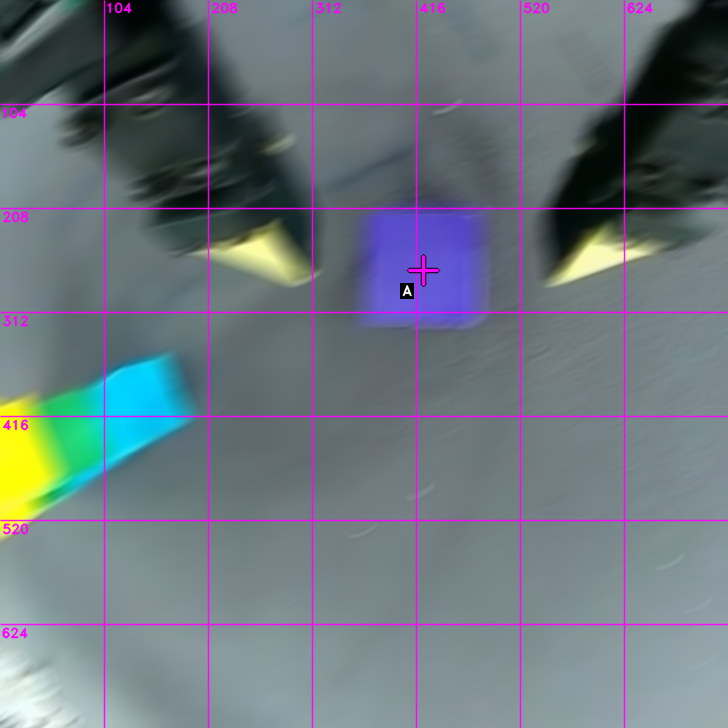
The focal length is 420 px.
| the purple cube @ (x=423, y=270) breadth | 1.1 in |
